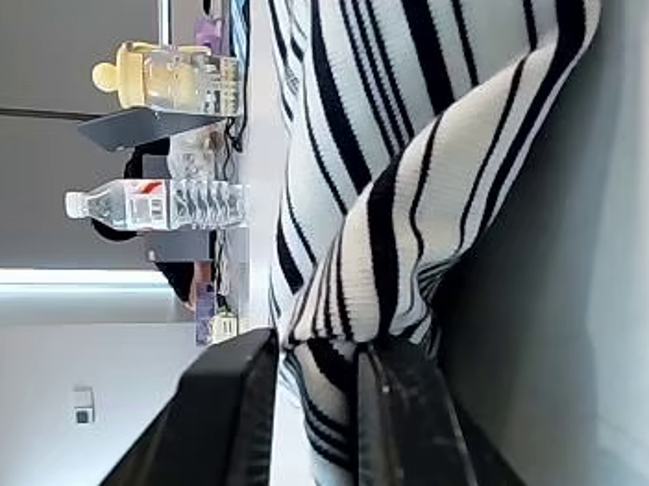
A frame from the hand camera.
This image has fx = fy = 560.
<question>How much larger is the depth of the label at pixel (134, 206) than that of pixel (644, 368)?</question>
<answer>26.7 inches</answer>
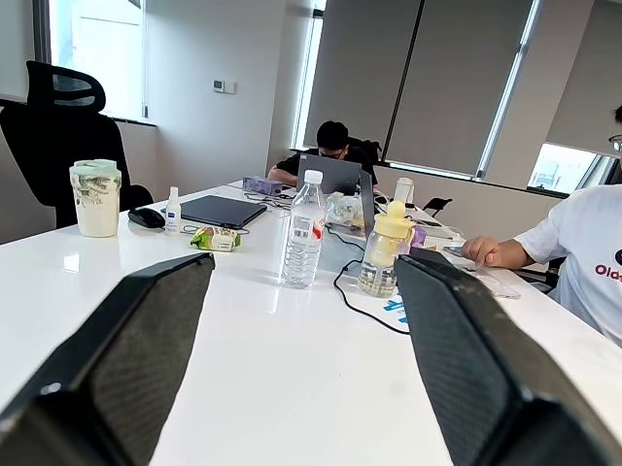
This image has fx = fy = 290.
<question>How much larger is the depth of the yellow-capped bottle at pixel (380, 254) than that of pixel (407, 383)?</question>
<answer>7.9 inches</answer>
